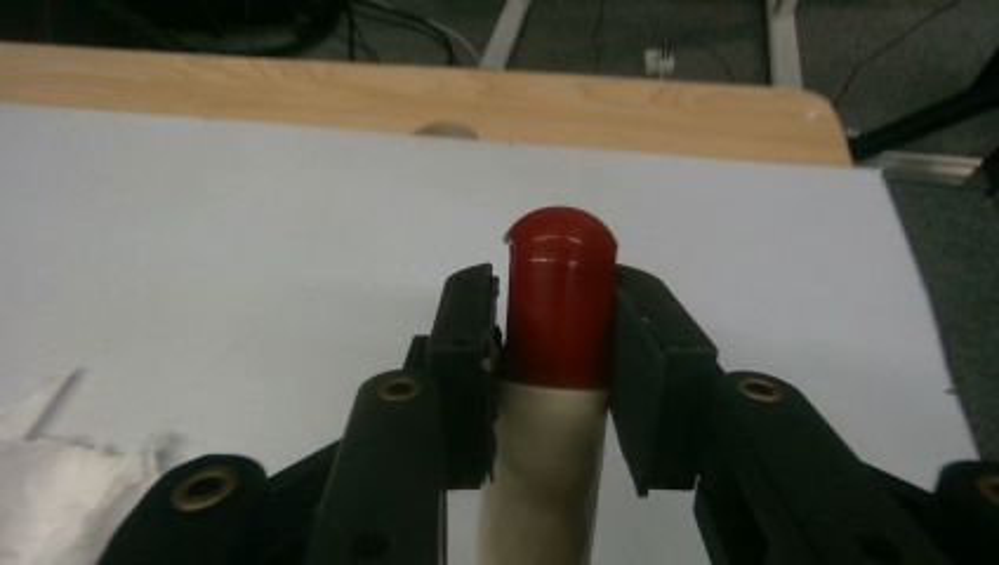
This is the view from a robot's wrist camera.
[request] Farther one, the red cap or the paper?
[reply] paper
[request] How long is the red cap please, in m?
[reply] 0.030
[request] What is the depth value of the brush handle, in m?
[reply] 0.085
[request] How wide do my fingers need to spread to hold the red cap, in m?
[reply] 0.018
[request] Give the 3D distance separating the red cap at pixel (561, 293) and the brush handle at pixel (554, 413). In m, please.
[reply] 0.020
